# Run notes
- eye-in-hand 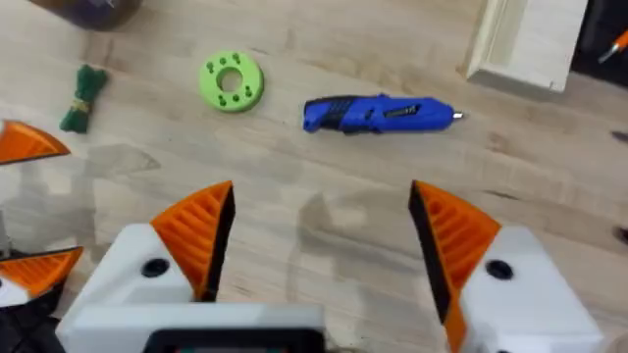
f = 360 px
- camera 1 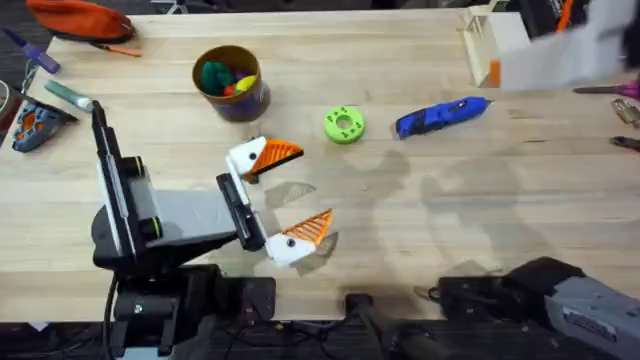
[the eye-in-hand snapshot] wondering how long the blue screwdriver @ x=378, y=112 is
My estimate is 20.1 centimetres.
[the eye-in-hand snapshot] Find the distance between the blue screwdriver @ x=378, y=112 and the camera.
47.7 centimetres, roughly.
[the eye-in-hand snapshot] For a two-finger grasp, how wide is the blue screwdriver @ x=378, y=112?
Just about 5.1 centimetres.
